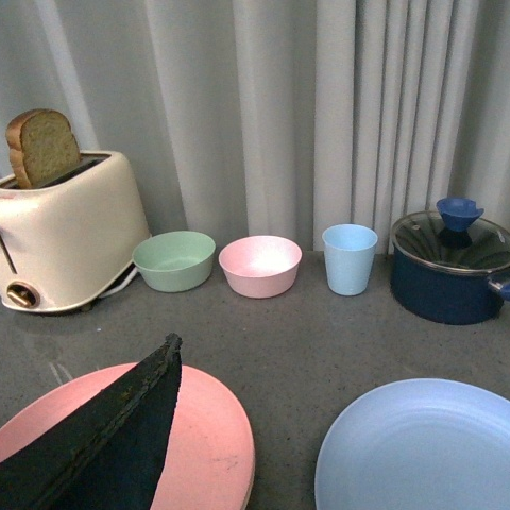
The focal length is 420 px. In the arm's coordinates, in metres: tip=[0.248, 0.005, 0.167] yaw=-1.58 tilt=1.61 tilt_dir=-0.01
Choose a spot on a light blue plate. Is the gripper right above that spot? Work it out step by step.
Light blue plate: at (420, 443)
Spot straight below the gripper: below the image
Error right in the image ~ 0.077 m
Error up in the image ~ 0.188 m
Image right, in the arm's axes = (cos(yaw), sin(yaw)) = (cos(-1.58), sin(-1.58)) = (-0.009, -1.000)
Image up, in the arm's axes = (-sin(yaw), cos(yaw)) = (1.000, -0.009)
Move = error right * image right + error up * image up = 0.077 * (-0.009, -1.000) + 0.188 * (1.000, -0.009) = (0.187, -0.079) m
Goal = tip + move = (0.248, 0.005) + (0.187, -0.079) = (0.435, -0.074) m
Length of the move = sqrt(0.187**2 + (-0.079)**2) = 0.203 m
Lined up (within 0.02 m)? 0.203 >= 0.02, so no
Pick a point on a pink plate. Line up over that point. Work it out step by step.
Pink plate: at (207, 473)
Spot straight below the gripper: below the image
Error right in the image ~ -0.108 m
Error up in the image ~ 0.150 m
Image right, in the arm's axes = (cos(yaw), sin(yaw)) = (cos(-1.58), sin(-1.58)) = (-0.009, -1.000)
Image up, in the arm's axes = (-sin(yaw), cos(yaw)) = (1.000, -0.009)
Move = error right * image right + error up * image up = -0.108 * (-0.009, -1.000) + 0.150 * (1.000, -0.009) = (0.151, 0.107) m
Goal = tip + move = (0.248, 0.005) + (0.151, 0.107) = (0.399, 0.112) m
Length of the move = sqrt(0.151**2 + 0.107**2) = 0.185 m
Lined up already (within 0.02 m)? 0.185 >= 0.02, so no
